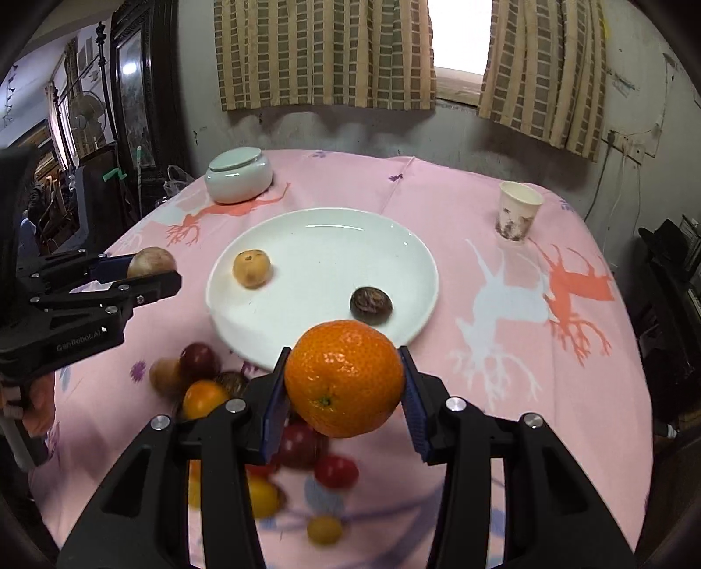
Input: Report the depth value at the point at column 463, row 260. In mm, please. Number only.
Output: 339
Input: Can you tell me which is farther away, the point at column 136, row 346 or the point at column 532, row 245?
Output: point at column 532, row 245
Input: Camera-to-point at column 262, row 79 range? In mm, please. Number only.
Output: 816
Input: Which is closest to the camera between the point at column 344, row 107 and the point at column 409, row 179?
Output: point at column 409, row 179
